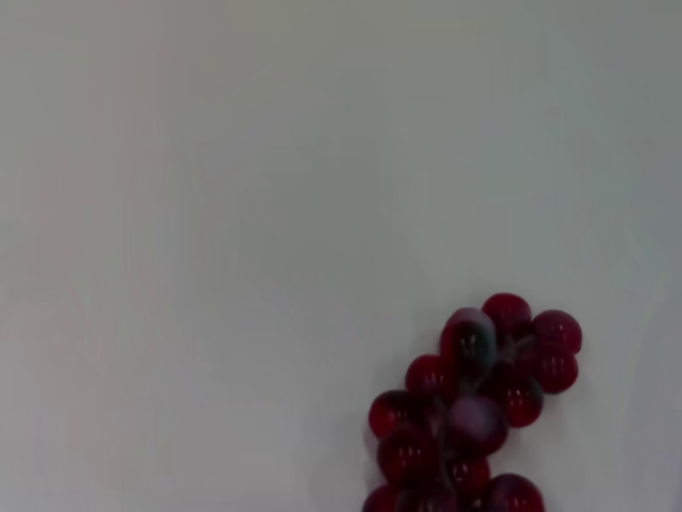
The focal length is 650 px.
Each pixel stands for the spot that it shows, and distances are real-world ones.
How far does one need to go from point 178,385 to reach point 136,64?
0.577 ft

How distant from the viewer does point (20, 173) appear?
293 millimetres

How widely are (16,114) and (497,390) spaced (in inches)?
9.94

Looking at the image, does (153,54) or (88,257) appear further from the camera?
(153,54)

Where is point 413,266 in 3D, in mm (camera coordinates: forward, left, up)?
(271, -34, -3)

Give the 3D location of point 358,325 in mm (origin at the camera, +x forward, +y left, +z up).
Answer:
(256, -10, -26)

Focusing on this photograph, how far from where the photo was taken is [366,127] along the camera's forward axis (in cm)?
31.2

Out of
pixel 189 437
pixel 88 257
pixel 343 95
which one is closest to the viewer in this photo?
pixel 189 437

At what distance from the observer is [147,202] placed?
0.29 m

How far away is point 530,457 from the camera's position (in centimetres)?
23.0

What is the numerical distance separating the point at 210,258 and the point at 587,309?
155 millimetres

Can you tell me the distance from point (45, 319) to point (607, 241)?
0.23 metres

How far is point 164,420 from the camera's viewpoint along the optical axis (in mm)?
234

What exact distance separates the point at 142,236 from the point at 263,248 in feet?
0.17

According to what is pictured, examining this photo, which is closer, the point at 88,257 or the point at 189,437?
the point at 189,437

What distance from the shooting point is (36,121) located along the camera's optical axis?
0.31 metres

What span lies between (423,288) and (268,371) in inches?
2.82

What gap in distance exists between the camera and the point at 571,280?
27.0 centimetres

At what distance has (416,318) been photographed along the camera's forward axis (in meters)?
0.26

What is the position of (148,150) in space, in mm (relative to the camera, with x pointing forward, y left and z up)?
(301, 86, 50)

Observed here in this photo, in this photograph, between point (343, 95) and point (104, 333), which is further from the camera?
point (343, 95)

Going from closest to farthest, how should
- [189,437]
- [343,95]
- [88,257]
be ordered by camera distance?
[189,437] → [88,257] → [343,95]

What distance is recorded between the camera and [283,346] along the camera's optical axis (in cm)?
25.0
